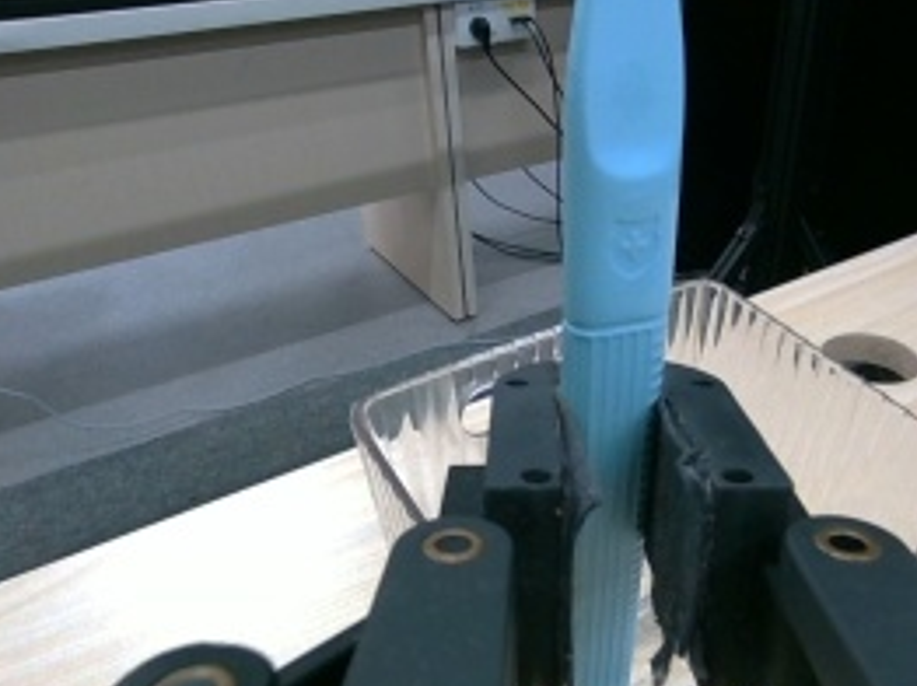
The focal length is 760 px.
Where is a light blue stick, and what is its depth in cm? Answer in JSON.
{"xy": [621, 117], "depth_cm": 7.9}
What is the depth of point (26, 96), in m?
1.10
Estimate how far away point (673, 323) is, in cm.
21.1
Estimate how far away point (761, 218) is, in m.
1.46
